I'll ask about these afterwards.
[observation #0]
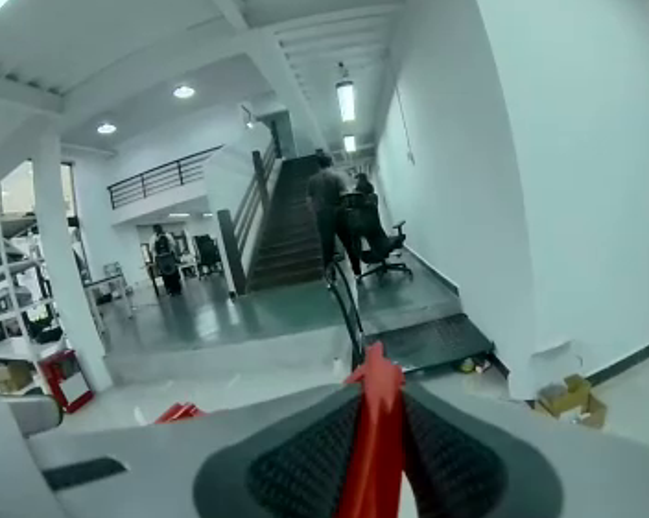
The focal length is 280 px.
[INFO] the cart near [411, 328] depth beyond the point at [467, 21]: 1.1 m
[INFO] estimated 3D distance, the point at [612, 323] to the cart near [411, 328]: 1.4 m
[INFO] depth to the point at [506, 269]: 1.2 m
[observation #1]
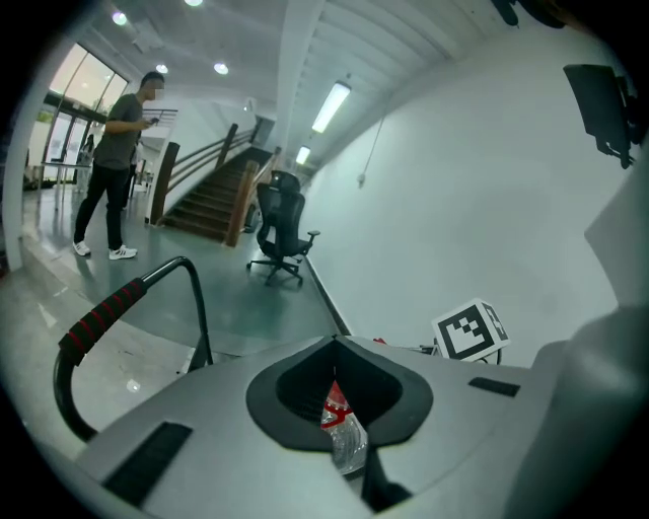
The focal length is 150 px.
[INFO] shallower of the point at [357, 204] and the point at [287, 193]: The point at [287, 193]
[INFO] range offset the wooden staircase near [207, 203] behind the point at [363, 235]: 1.2 m
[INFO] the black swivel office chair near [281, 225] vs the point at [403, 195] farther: The black swivel office chair near [281, 225]
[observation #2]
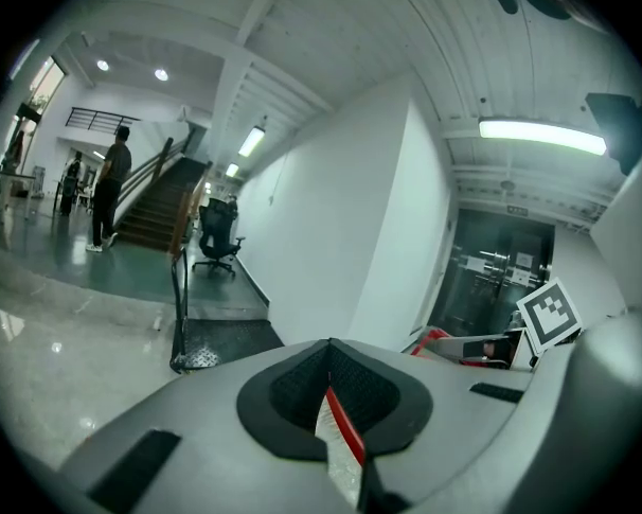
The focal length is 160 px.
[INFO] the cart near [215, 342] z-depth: 1.1 m
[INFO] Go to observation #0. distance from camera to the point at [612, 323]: 1.0 m
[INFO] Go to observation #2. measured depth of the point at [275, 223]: 2.1 m
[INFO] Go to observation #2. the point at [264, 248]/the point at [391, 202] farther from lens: The point at [264, 248]
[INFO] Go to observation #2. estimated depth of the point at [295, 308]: 1.4 m
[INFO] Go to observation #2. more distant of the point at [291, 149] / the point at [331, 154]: The point at [291, 149]
